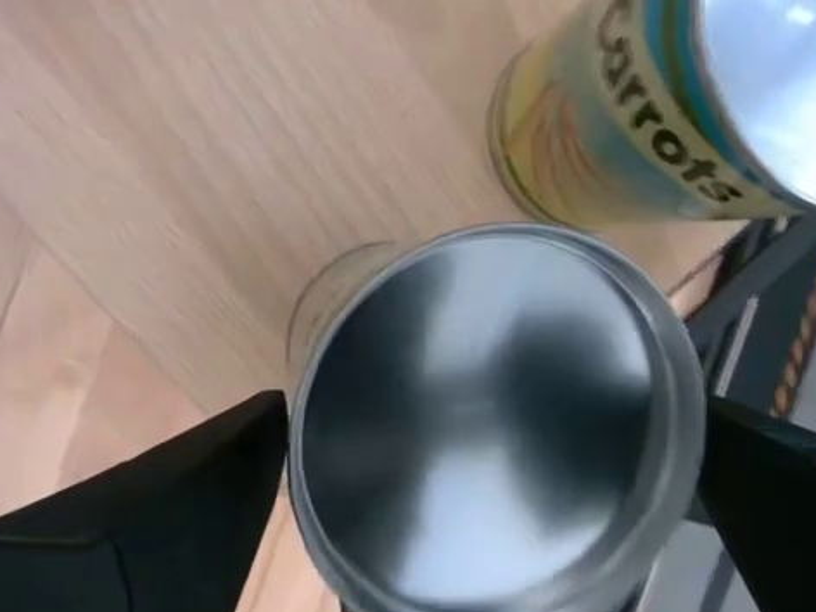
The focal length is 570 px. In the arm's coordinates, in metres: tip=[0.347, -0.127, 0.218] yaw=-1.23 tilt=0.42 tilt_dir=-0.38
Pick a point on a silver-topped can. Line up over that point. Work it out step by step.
Silver-topped can: pixel (484, 415)
Spot straight below the gripper: (490, 410)
Offset right in the picture ≈ -0.005 m
Offset up in the picture ≈ 0.001 m
Picture right, in the arm's axes = (cos(yaw), sin(yaw)) = (cos(-1.23), sin(-1.23)) = (0.334, -0.942)
Picture up, in the arm's axes = (-sin(yaw), cos(yaw)) = (0.942, 0.334)
Move = offset right × picture right + offset up × picture up = -0.005 × (0.334, -0.942) + 0.001 × (0.942, 0.334) = (-0.001, 0.005) m
Target = tip + move = (0.347, -0.127) + (-0.001, 0.005) = (0.346, -0.122) m
Distance to move = √((-0.001)² + 0.005²) = 0.005 m
Already lined up (within 0.02 m)? 0.005 < 0.02, so yes
